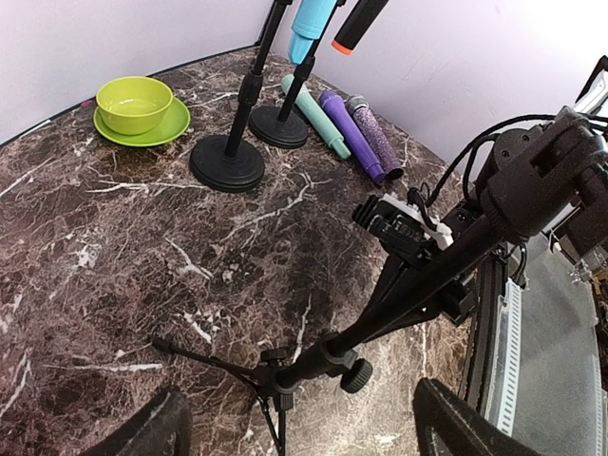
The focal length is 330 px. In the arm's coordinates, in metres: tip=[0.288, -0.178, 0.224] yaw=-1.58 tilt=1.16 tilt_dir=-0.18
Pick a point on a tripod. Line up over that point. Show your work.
Tripod: at (539, 168)
Going straight down, the gripper lands at: (216, 437)
Error right in the picture ≈ 0.043 m
Error up in the picture ≈ 0.042 m
Picture right, in the arm's axes = (cos(yaw), sin(yaw)) = (cos(-1.58), sin(-1.58)) = (-0.009, -1.000)
Picture up, in the arm's axes = (-sin(yaw), cos(yaw)) = (1.000, -0.009)
Move = error right × picture right + error up × picture up = 0.043 × (-0.009, -1.000) + 0.042 × (1.000, -0.009) = (0.042, -0.043) m
Goal = tip + move = (0.288, -0.178) + (0.042, -0.043) = (0.330, -0.221) m
Length of the move = √(0.042² + (-0.043)²) = 0.060 m
Lined up before the move (within 0.02 m)? 0.060 ≥ 0.02, so no
